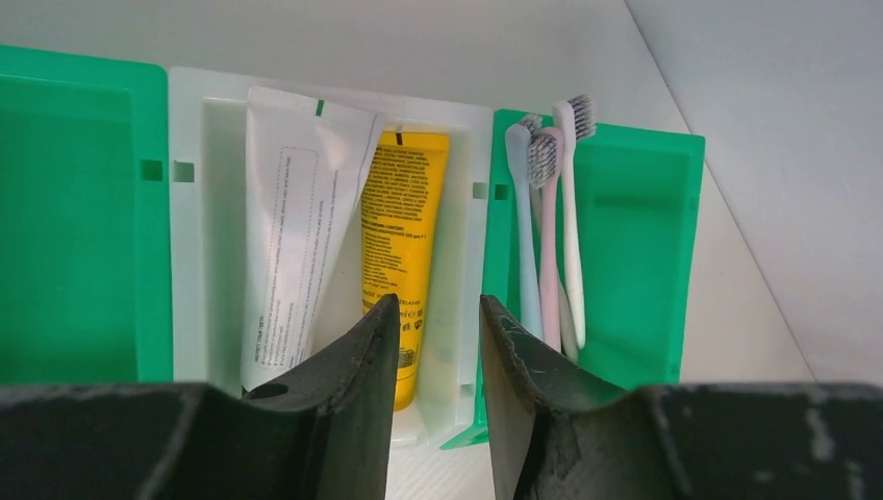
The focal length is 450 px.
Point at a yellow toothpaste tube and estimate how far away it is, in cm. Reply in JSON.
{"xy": [406, 177], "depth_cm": 20.2}
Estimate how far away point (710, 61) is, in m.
0.271
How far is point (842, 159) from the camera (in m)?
0.249
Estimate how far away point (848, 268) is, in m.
0.293
